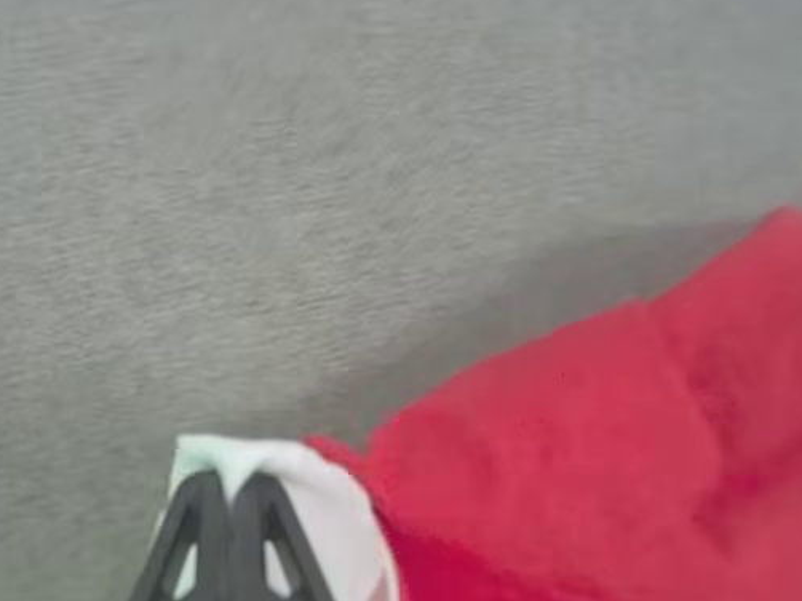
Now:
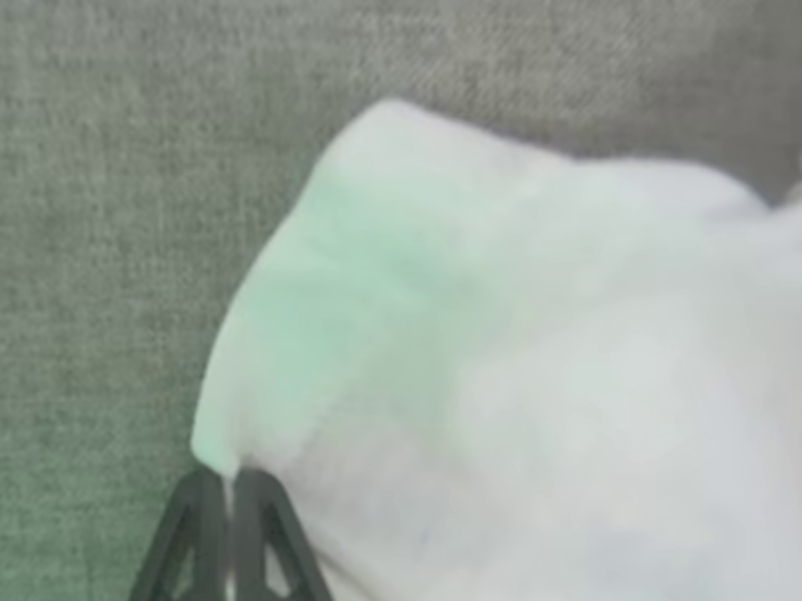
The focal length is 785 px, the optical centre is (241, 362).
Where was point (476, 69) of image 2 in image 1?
[84, 513]
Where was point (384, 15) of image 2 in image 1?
[31, 501]
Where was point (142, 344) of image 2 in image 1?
out of view
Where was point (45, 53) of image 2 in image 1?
out of view
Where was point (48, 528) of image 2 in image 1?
out of view
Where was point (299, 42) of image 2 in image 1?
out of view
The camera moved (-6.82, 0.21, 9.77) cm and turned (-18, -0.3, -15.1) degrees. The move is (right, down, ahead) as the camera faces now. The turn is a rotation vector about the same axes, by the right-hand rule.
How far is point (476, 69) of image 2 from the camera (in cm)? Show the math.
Match in image 1: (84, 513)
Lens distortion: small
Without the rotation = (84, 513) rotated by (18, 0.3, 15.1) degrees = (87, 221)
Disparity in x = 87 − 476 = -389 px
Pixels from centre = 87 − 241 = -154 px
Depth = (focal length × move right − pixels from centre × move ahead) / disparity = (785 × (-6.82) − (-154) × 9.77) / (-389) = (-5353.7 − (-1504.58)) / (-389) = -3849.12 / (-389) = 9.9 cm
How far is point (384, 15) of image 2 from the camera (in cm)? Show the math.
Match in image 1: (31, 501)
Lens distortion: small
Without the rotation = (31, 501) rotated by (18, 0.3, 15.1) degrees = (38, 196)
Disparity in x = 38 − 384 = -346 px
Pixels from centre = 38 − 241 = -203 px
Depth = (focal length × move right − pixels from centre × move ahead) / disparity = (785 × (-6.82) − (-203) × 9.77) / (-346) = (-5353.7 − (-1983.31)) / (-346) = -3370.39 / (-346) = 9.7 cm
